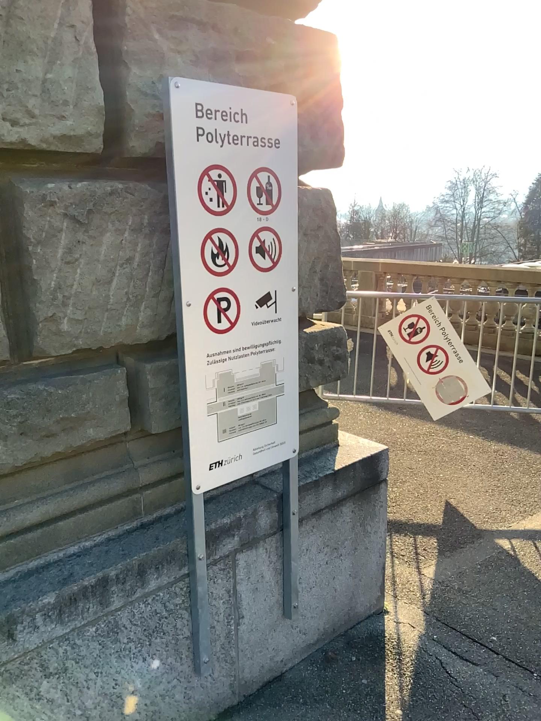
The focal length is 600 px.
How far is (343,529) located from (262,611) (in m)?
0.43

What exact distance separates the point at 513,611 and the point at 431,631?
409 mm

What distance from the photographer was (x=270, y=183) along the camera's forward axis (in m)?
1.72

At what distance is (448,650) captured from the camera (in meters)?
2.29

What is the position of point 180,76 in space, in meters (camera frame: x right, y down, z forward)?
(-0.25, -0.78, 1.69)

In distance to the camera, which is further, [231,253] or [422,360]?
[422,360]

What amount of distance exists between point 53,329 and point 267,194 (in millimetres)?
699

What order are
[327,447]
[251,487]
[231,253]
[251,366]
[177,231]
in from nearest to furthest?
[177,231]
[231,253]
[251,366]
[251,487]
[327,447]

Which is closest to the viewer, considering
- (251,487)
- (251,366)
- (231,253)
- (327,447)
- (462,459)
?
(231,253)

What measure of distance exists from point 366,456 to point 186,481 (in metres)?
0.87

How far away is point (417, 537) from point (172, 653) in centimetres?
172

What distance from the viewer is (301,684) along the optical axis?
6.88 ft

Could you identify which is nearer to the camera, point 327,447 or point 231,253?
point 231,253

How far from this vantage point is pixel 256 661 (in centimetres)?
205

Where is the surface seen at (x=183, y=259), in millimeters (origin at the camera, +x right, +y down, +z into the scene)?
(-220, -239, 1531)

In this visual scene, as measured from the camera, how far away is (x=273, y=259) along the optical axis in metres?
1.78

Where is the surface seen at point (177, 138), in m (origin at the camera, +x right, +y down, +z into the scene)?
(-0.23, -0.53, 1.48)

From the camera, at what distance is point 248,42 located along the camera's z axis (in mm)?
1785

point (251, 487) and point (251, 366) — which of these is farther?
point (251, 487)

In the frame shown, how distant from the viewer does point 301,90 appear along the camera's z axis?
1.97 metres

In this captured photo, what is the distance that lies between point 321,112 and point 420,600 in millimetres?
2023

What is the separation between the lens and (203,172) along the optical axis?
1.54m

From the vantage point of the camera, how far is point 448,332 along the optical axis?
4340 mm
